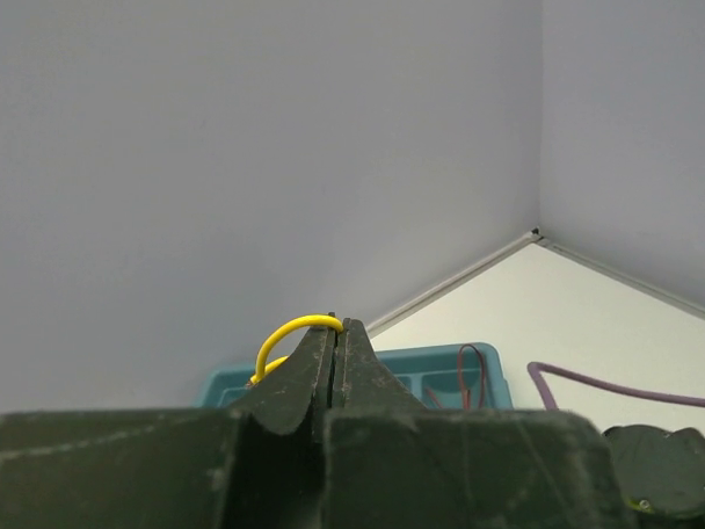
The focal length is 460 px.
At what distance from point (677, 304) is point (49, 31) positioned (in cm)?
105.9

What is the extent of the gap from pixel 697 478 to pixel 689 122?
702 mm

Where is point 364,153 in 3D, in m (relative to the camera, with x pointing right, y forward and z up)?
(0.021, 0.795, 0.192)

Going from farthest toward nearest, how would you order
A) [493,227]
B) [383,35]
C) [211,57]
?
[493,227], [383,35], [211,57]

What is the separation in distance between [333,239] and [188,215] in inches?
10.38

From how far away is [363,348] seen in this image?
111mm

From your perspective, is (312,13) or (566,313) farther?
(566,313)

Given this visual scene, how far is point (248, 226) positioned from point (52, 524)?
730mm

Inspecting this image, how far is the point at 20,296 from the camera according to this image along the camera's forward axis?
1.998 feet

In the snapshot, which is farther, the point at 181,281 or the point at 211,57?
the point at 181,281

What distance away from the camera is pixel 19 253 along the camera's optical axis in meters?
0.587

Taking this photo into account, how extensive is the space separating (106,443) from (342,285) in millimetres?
866

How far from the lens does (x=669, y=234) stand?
0.847 metres

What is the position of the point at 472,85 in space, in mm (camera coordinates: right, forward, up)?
(225, 853, 336)

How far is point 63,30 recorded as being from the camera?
52.2 cm

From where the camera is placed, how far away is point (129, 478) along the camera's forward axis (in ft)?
0.102

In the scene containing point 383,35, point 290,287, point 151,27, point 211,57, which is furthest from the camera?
point 290,287

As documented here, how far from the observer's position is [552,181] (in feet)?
3.401

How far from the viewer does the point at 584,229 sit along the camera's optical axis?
3.342ft

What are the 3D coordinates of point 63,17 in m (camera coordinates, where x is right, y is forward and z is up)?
(-0.326, 0.518, 0.277)

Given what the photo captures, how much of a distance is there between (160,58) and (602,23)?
72.3cm

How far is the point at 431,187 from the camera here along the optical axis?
0.908 metres

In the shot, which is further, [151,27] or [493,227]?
[493,227]
